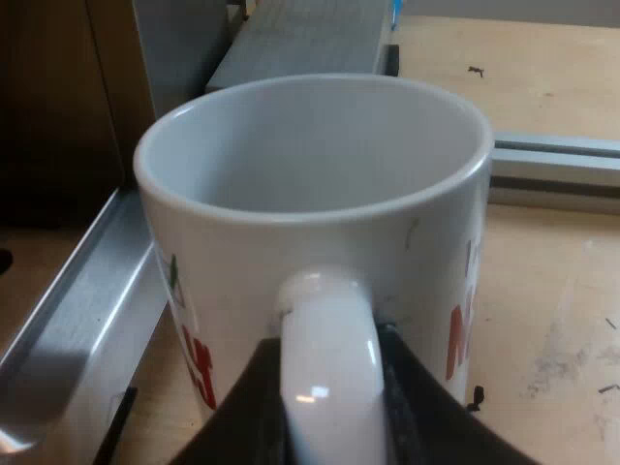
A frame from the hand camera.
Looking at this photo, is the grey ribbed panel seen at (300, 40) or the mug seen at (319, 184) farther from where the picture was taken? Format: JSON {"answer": "grey ribbed panel"}
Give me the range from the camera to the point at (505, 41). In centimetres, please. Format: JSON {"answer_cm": 50.4}
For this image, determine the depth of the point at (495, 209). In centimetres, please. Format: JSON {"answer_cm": 33.4}
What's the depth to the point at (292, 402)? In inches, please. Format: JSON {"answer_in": 3.5}
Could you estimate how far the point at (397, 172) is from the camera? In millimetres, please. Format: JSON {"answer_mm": 165}
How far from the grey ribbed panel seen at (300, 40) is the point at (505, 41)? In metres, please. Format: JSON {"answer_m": 0.258}
